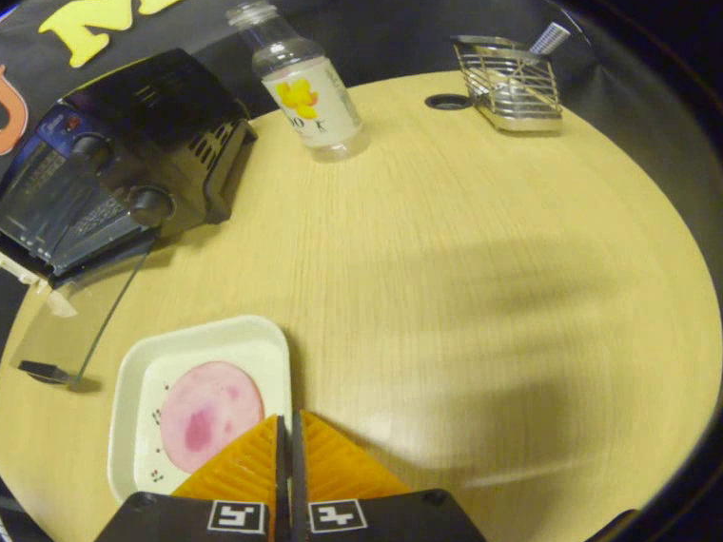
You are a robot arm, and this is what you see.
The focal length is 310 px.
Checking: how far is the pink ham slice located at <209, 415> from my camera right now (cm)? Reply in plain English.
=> The depth of the pink ham slice located at <209, 415> is 13.8 cm.
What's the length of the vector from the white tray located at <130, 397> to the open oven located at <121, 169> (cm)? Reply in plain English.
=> The straight-line distance between the white tray located at <130, 397> and the open oven located at <121, 169> is 19.8 cm.
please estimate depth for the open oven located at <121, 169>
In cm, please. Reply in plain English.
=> The open oven located at <121, 169> has a depth from the camera of 16.7 cm.
